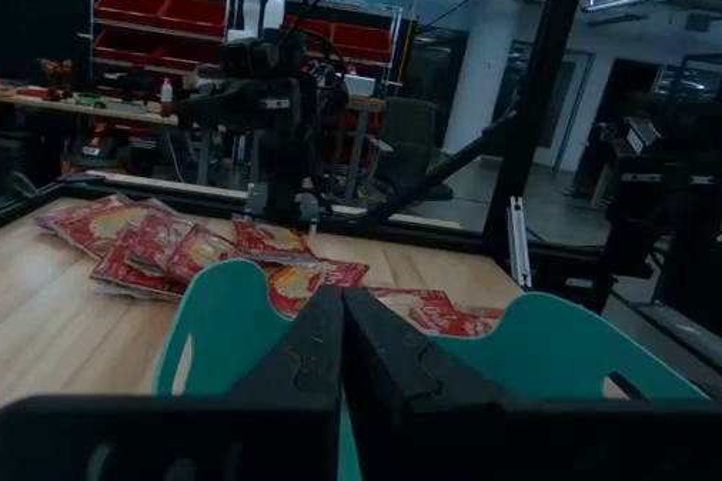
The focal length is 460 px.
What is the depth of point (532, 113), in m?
0.698
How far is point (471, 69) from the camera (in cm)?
508.8
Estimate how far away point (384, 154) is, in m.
3.558
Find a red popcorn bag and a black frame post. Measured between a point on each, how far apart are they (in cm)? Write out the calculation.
Red popcorn bag: pixel (268, 243), depth: about 64.6 cm
Black frame post: pixel (561, 0), depth: about 64.9 cm
Difference across the image: about 53.9 cm
Depth difference = 64.9 - 64.6 = 0.3 cm
Straight-line distance = sqrt(difference across the image^2 + depth difference^2) = sqrt(53.9^2 + 0.3^2) = 53.9 cm
